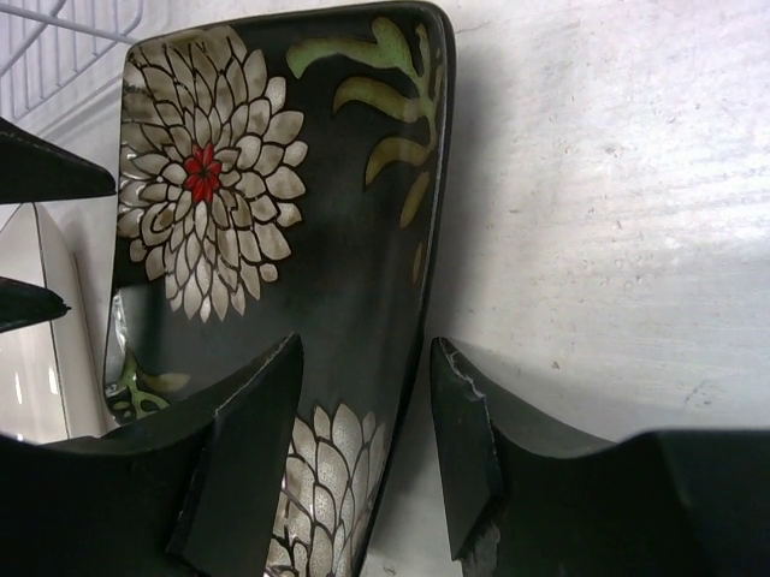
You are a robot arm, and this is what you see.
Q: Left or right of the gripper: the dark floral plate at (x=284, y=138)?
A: left
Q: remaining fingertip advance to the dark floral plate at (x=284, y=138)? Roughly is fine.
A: 8 centimeters
